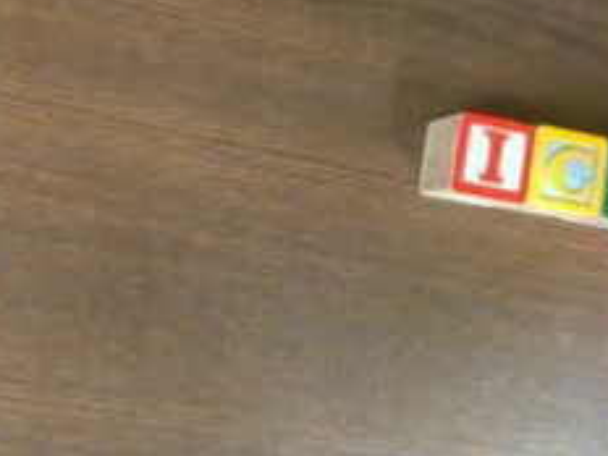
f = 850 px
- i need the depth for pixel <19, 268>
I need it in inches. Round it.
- Roughly 12 in from the viewpoint.
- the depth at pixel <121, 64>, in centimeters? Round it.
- Pixel <121, 64> sits about 31 cm away.
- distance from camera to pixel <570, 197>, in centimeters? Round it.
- Its depth is about 33 cm.
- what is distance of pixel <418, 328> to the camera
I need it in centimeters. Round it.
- Approximately 34 cm.
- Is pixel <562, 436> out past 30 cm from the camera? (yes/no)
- yes
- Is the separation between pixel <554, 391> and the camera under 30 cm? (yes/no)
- no
